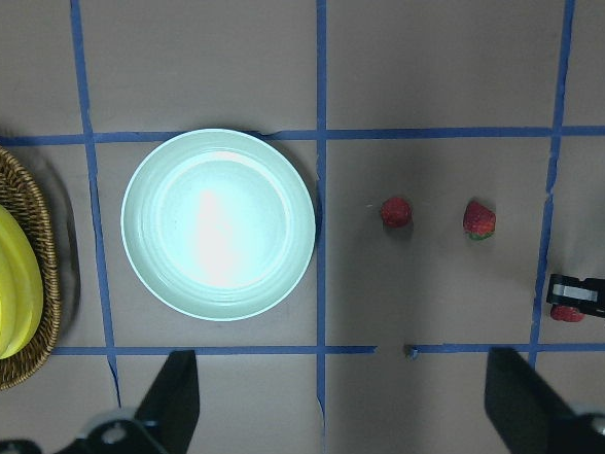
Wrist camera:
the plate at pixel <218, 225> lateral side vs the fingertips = left
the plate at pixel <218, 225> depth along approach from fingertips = 34.5 centimeters
